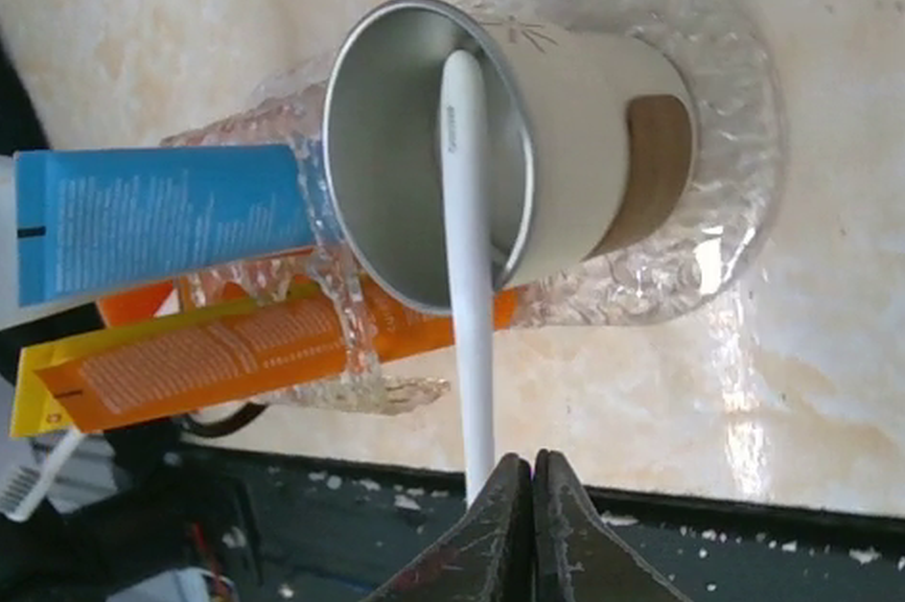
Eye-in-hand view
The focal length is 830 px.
Prompt: Where would you grab the blue tube, its left or right side, to pull it in toward the middle of the image?
Response: Right

Prompt: Is the strip of image to the left of the blue tube wider than the strip to its right?
Response: No

